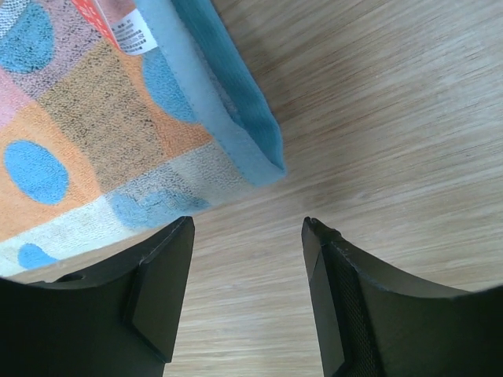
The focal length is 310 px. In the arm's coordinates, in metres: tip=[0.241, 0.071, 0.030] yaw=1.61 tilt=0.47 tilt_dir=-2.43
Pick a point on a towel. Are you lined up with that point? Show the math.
Towel: at (121, 143)
Going straight down, the gripper lands at: (259, 204)
Gap right in the picture ≈ -0.081 m
Gap up in the picture ≈ 0.025 m
Picture right, in the arm's axes = (cos(yaw), sin(yaw)) = (cos(1.61), sin(1.61)) = (-0.039, 0.999)
Picture up, in the arm's axes = (-sin(yaw), cos(yaw)) = (-0.999, -0.039)
Move = gap right × picture right + gap up × picture up = -0.081 × (-0.039, 0.999) + 0.025 × (-0.999, -0.039) = (-0.022, -0.082) m
Goal = tip + move = (0.241, 0.071) + (-0.022, -0.082) = (0.219, -0.011) m
Distance to move = √((-0.022)² + (-0.082)²) = 0.085 m
Lined up (within 0.02 m)? 0.085 ≥ 0.02, so no
